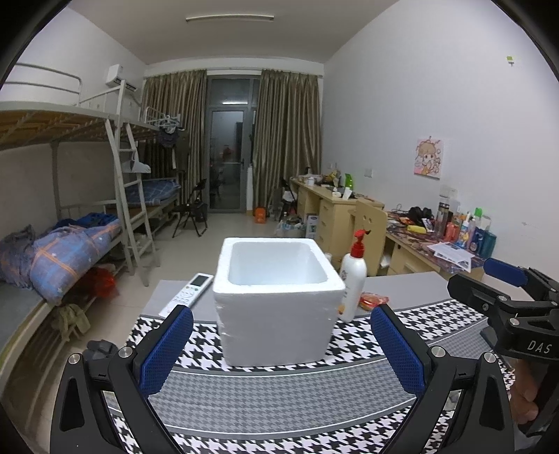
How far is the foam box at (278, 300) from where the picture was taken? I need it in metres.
0.26
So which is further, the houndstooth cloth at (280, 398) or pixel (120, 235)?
pixel (120, 235)
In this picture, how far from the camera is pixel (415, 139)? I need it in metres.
1.40
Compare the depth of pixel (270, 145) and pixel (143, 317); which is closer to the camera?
pixel (143, 317)
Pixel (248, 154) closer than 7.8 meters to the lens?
yes
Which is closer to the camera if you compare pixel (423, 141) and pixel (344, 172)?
pixel (423, 141)
